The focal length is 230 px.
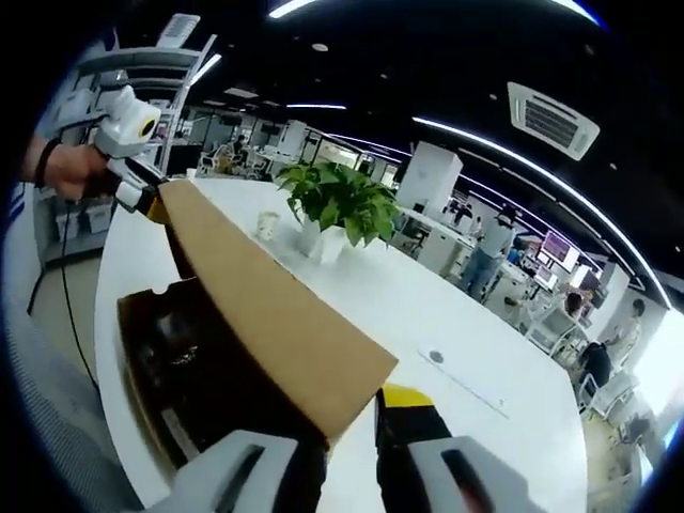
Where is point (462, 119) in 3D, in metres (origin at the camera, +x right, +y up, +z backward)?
(1.856, 2.664, -2.774)

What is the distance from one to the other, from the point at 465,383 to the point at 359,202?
0.53 metres

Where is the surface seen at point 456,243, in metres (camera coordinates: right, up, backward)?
(1.494, 0.483, -2.949)

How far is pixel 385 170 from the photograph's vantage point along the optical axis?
5686 mm

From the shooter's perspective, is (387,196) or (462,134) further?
(462,134)

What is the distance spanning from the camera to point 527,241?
187.37 inches

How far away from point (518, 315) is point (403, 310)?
247.6 cm

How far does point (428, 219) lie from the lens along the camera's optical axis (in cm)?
365.9

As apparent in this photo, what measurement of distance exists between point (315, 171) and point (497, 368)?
76.6 centimetres

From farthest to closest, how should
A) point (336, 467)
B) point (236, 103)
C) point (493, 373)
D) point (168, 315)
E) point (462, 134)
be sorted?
point (236, 103) > point (462, 134) > point (493, 373) > point (168, 315) > point (336, 467)

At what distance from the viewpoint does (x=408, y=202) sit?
5193 mm

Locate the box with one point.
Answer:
(160, 363)

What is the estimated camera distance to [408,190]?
5.14m

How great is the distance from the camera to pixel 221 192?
0.99 metres

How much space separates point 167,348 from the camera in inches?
8.19

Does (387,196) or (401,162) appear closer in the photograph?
(387,196)

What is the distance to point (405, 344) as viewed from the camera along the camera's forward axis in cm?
48.5

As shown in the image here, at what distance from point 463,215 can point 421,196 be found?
1.17 m
